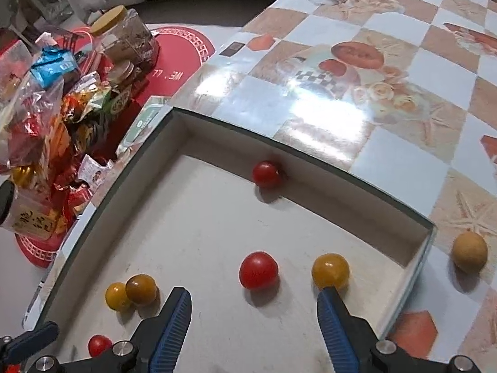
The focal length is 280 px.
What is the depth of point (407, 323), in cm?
14.9
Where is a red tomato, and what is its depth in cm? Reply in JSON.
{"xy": [257, 270], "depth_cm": 16.1}
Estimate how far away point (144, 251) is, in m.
0.21
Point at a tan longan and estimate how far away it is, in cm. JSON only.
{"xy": [470, 249], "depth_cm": 13.1}
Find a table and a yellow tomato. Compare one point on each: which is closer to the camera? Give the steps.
Table: at (418, 131), depth ~ 18.3 cm
Yellow tomato: at (331, 270), depth ~ 15.2 cm
Compare the depths: 15.2 < 18.3
Closer: yellow tomato
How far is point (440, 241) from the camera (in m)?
0.16
